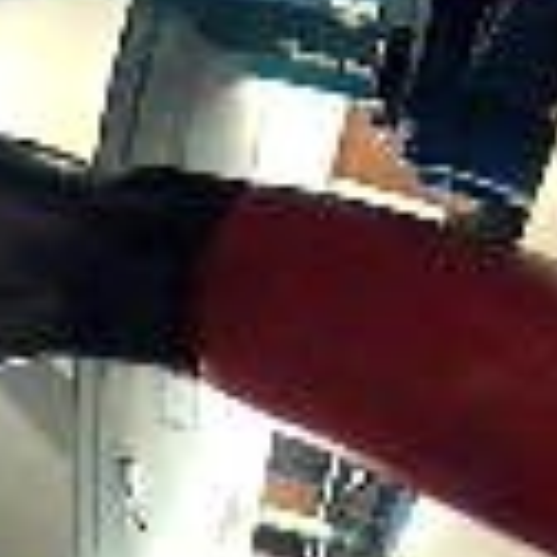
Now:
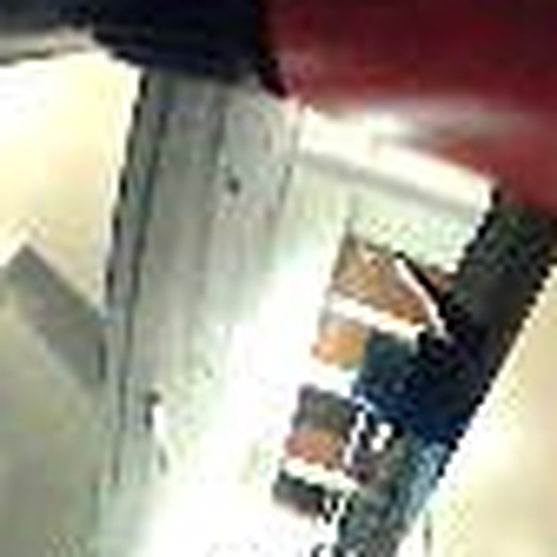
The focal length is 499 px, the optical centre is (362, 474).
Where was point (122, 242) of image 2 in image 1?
hidden
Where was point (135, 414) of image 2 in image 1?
[109, 473]
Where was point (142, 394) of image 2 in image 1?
[114, 452]
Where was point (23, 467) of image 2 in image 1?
[1, 533]
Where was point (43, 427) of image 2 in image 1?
[18, 491]
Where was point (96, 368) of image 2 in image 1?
[66, 428]
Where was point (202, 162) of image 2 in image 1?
hidden
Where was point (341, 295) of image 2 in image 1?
hidden
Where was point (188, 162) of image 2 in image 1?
hidden
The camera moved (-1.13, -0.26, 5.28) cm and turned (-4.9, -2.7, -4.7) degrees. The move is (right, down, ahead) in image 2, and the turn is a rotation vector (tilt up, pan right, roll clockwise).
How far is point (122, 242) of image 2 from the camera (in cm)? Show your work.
Match in image 1: hidden, so can't triangulate
Estimated depth ≈ 367.6 cm
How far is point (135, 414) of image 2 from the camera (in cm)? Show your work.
Match in image 1: (109, 473)
Lens distortion: too large to triangulate
Estimated depth ≈ 476.0 cm
